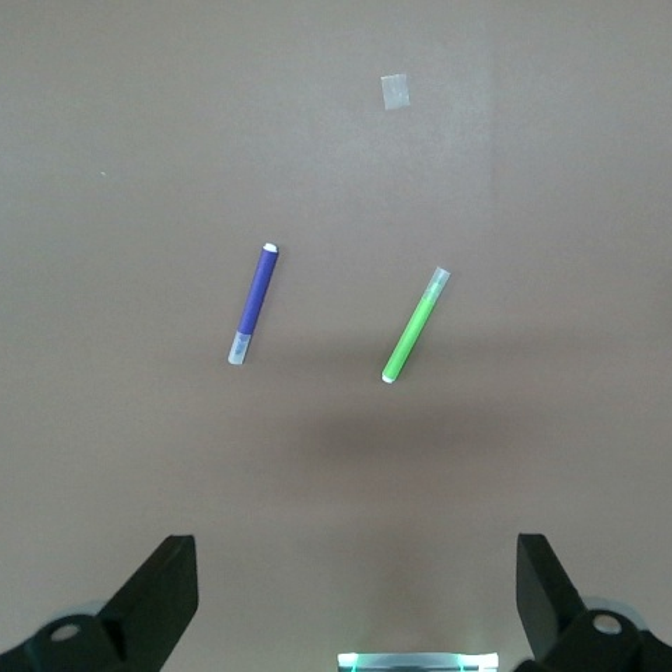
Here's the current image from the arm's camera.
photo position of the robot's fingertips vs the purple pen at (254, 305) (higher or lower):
lower
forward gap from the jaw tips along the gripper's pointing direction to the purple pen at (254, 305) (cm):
40
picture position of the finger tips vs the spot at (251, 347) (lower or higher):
lower
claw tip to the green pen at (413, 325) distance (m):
0.40
